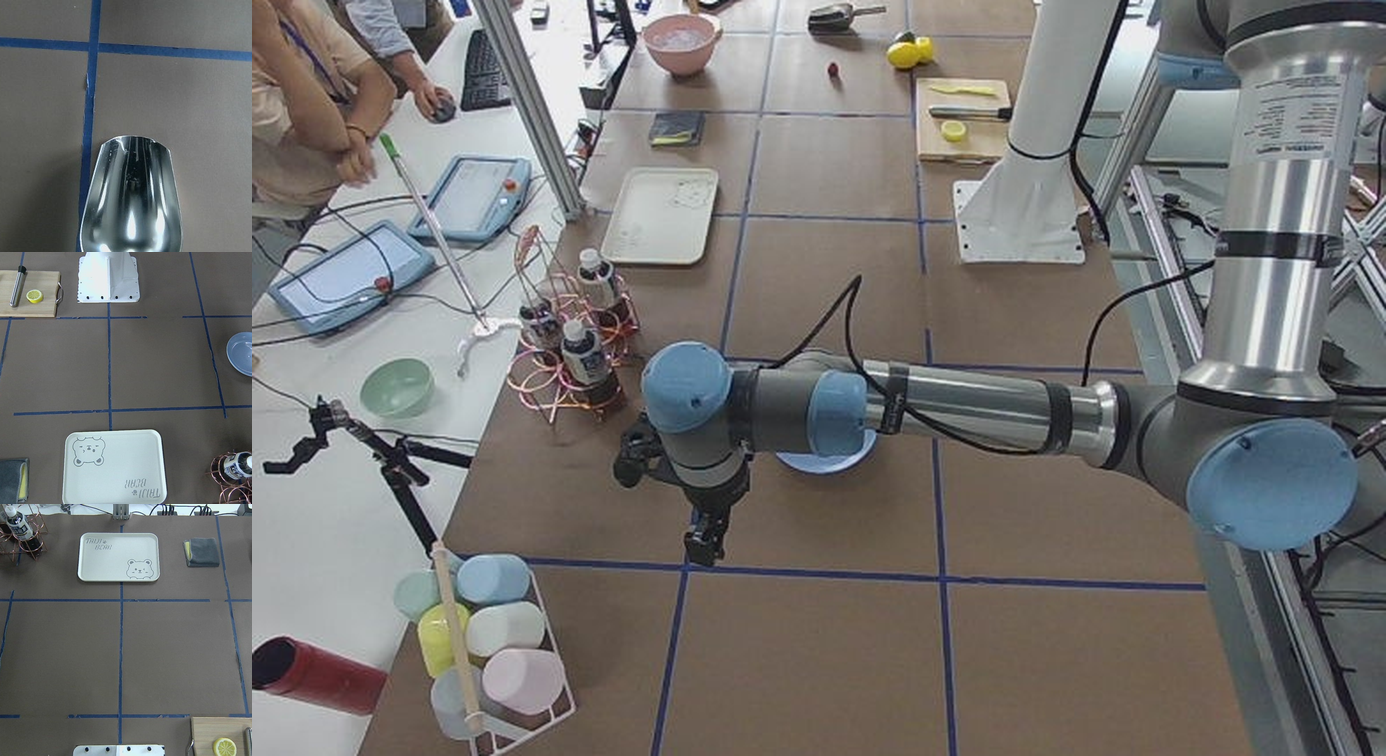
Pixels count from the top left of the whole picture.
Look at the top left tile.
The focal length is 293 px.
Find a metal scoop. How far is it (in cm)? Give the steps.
Position in the image: (132, 221)
Edge pixels: (82, 219), (180, 219)
Size in the image = 180 - 82 = 98 px
Real size ≈ 10.2 cm
Distance = focal length * real size / size in the image = 293 * 10.2 / 98 = 30.5 cm
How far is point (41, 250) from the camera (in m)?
0.32
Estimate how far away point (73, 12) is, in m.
0.31
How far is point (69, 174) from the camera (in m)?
0.32
